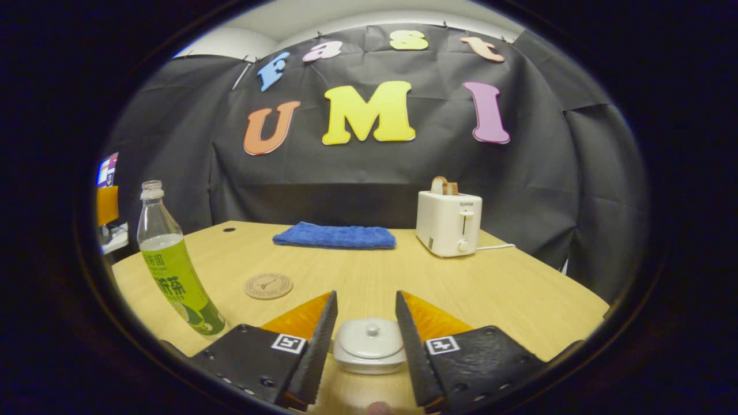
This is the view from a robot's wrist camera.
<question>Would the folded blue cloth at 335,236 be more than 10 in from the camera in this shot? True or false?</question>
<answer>true</answer>
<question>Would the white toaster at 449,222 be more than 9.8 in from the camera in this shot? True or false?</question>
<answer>true</answer>
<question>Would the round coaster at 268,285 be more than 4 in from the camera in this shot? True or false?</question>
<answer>true</answer>
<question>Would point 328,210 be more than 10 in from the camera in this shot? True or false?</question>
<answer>true</answer>
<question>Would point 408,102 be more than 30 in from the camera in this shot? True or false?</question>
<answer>false</answer>
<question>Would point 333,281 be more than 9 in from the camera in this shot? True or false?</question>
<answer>true</answer>
